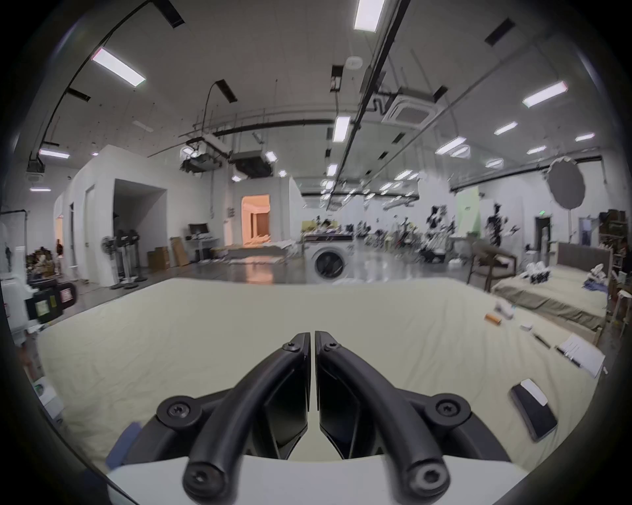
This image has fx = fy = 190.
- Estimate depth: the spot at pixel (165, 249).
- 4.28 meters
- Estimate depth: the spot at pixel (365, 94).
- 2.79 meters
- Estimate depth: the spot at pixel (188, 144).
- 4.16 meters
- Estimate depth: the spot at pixel (200, 270).
- 4.26 meters
- Estimate depth: the spot at pixel (449, 118).
- 4.71 meters
- Estimate depth: the spot at pixel (364, 144).
- 8.02 meters
- How far does the spot at pixel (200, 270) sit from the spot at pixel (220, 194)?
- 3.34 meters
- the depth at the spot at pixel (220, 194)?
- 6.21 meters
